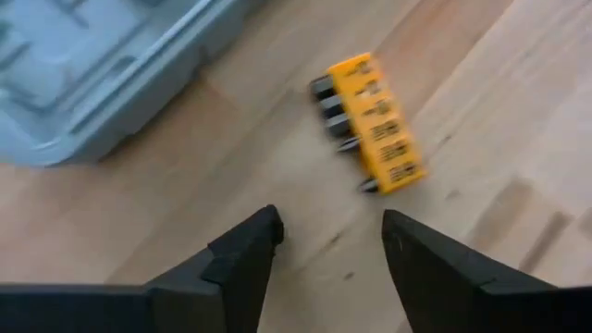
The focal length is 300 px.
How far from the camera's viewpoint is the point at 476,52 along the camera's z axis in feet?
0.404

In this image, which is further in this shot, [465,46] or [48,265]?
[465,46]

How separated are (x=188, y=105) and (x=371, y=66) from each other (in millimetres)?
68

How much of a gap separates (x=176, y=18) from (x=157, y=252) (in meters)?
0.085

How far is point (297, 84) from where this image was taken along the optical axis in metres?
0.115

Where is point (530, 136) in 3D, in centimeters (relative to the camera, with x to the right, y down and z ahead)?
(9.4, -1.4, 12.0)

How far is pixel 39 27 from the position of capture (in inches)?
4.23

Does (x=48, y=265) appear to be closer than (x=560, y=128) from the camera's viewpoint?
Yes

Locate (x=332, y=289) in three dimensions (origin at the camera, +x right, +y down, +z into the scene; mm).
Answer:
(12, 43, 106)

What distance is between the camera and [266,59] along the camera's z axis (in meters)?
0.115

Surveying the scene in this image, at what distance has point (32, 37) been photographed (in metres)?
0.107

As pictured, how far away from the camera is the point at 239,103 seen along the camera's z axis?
11.2 centimetres

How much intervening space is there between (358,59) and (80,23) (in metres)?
0.102

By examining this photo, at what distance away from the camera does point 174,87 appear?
104 mm

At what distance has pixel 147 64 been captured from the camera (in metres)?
0.089

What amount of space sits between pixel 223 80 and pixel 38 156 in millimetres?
61

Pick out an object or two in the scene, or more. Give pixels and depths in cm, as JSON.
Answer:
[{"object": "yellow bit holder", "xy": [376, 120], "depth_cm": 10.5}]
